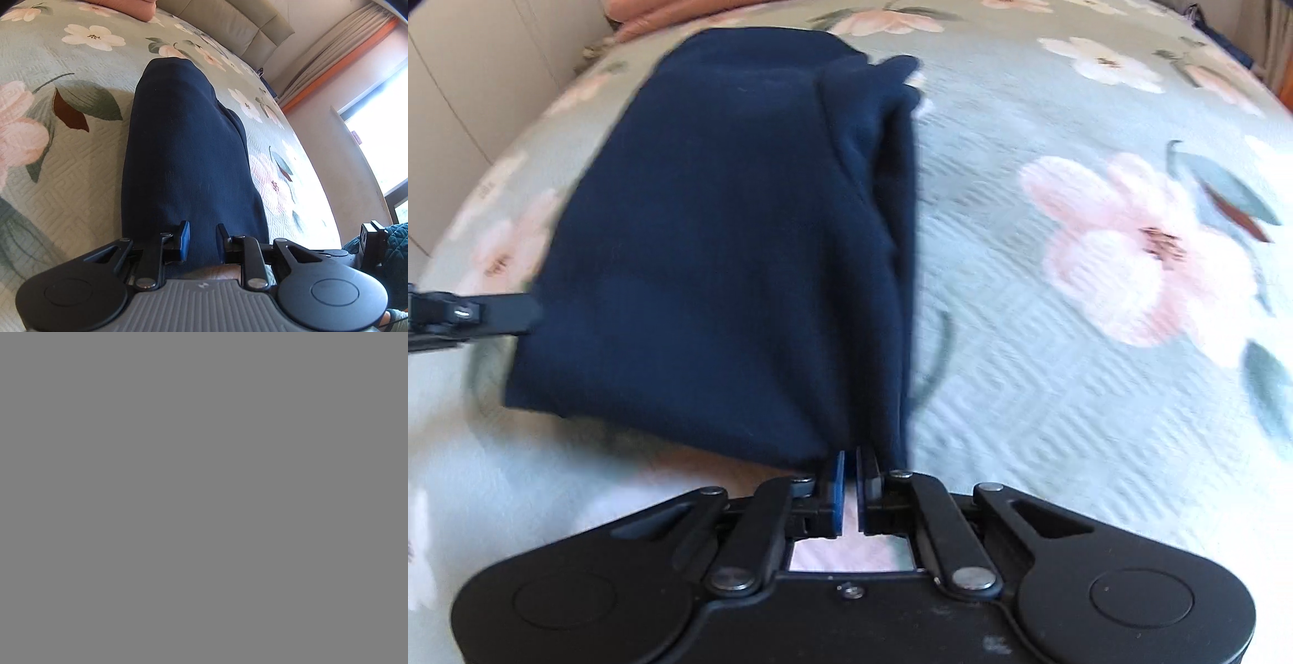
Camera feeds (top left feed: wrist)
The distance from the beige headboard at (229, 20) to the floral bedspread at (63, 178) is 150.7 centimeters.
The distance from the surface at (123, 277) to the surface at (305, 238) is 51.8 centimeters.
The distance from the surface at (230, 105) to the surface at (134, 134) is 45.3 centimeters.
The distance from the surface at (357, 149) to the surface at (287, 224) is 153.2 centimeters.
